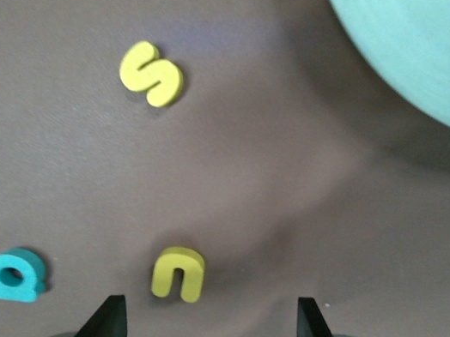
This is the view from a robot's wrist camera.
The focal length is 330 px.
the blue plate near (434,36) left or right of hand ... Right.
